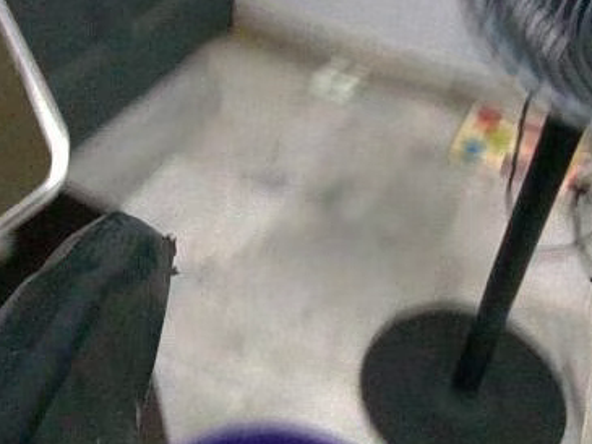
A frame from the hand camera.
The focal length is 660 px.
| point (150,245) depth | 94 mm |
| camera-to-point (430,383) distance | 924 mm |
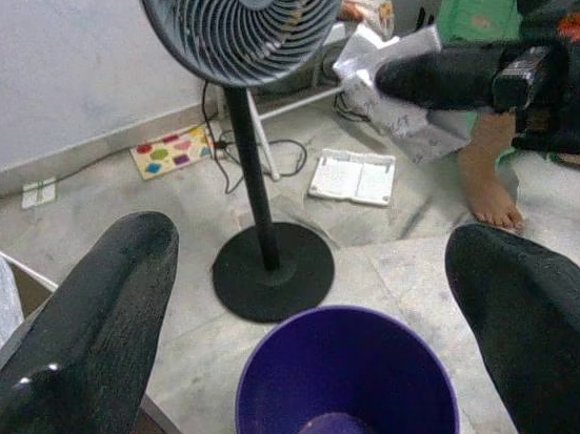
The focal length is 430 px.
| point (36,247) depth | 1107 mm |
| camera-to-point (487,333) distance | 86 mm |
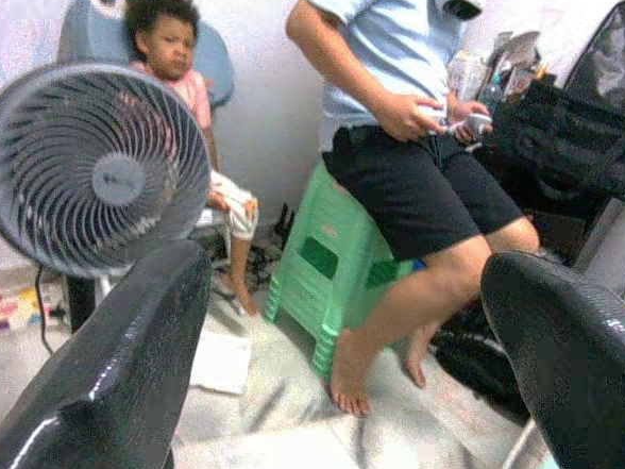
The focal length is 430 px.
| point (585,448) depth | 67 mm |
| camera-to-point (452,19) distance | 1075 mm |
